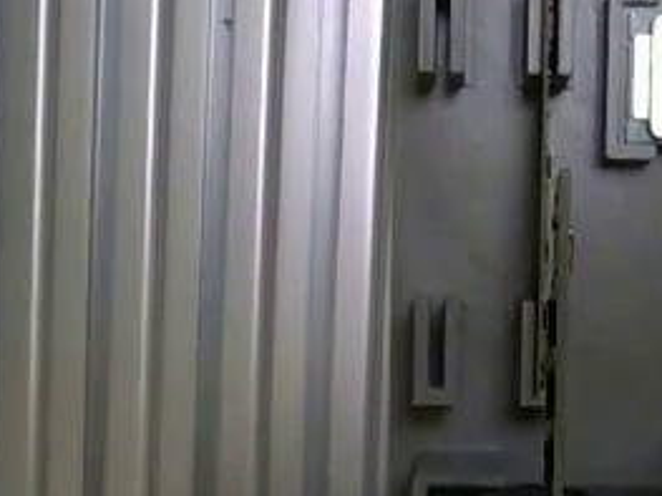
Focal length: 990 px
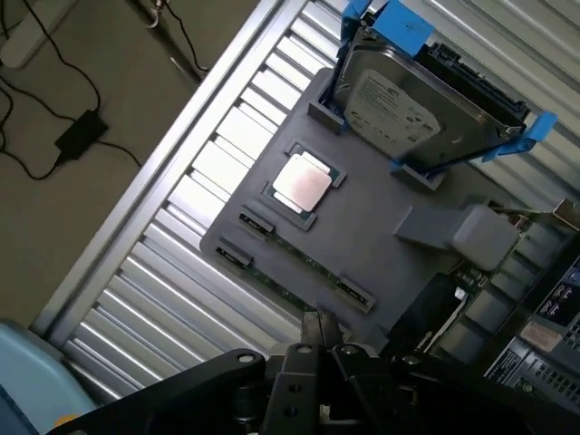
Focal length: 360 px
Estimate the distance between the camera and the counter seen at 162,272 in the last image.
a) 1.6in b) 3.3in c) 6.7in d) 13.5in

d

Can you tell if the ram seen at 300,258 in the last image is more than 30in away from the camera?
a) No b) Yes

a

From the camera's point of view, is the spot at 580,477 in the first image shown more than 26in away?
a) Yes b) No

b

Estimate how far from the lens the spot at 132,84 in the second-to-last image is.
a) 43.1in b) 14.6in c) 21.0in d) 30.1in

b

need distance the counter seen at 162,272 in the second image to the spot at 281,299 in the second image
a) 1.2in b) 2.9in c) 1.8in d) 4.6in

d

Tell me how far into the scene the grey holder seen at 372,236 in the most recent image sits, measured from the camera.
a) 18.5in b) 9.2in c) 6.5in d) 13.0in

d

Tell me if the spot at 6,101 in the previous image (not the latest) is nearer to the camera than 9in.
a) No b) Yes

a

